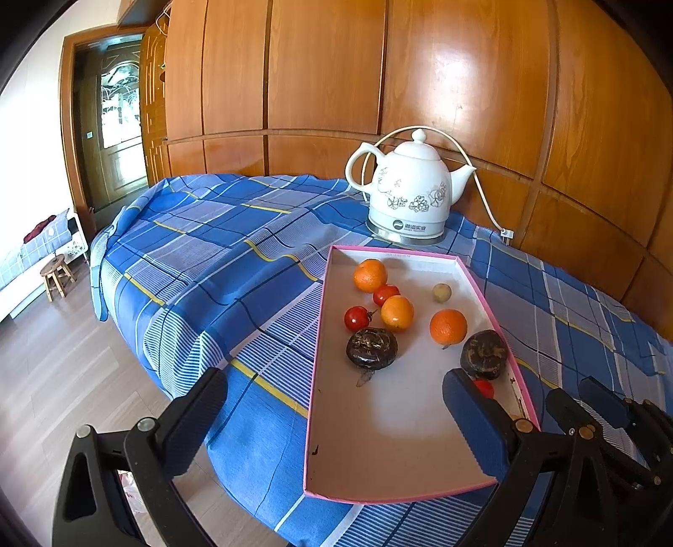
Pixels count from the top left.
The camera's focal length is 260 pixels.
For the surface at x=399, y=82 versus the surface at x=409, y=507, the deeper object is the surface at x=399, y=82.
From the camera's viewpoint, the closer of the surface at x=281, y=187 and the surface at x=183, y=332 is the surface at x=183, y=332.
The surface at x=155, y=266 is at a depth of 36 cm.
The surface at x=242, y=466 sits 17 cm from the camera.
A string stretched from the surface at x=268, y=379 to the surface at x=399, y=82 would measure 64 cm.
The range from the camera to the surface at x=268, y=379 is 22 cm.
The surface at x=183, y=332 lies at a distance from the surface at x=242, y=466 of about 15 cm.
